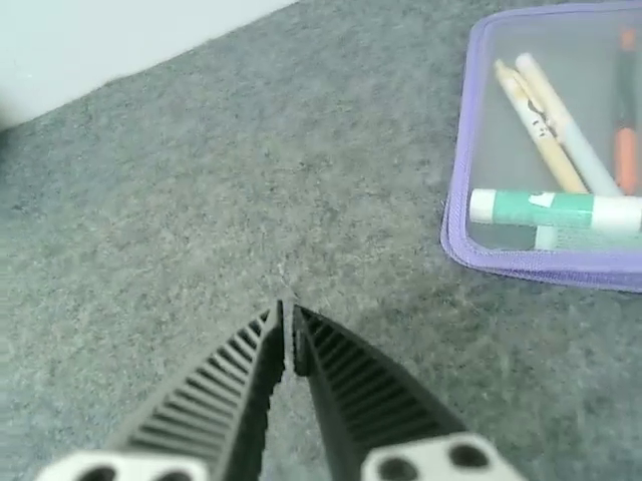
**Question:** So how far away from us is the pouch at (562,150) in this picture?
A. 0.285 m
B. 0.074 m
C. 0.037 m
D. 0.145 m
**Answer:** A

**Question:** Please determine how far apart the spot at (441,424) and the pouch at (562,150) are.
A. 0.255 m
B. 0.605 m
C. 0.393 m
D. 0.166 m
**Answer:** A

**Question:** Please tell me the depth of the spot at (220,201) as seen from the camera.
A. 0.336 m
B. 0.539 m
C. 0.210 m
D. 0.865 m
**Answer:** A

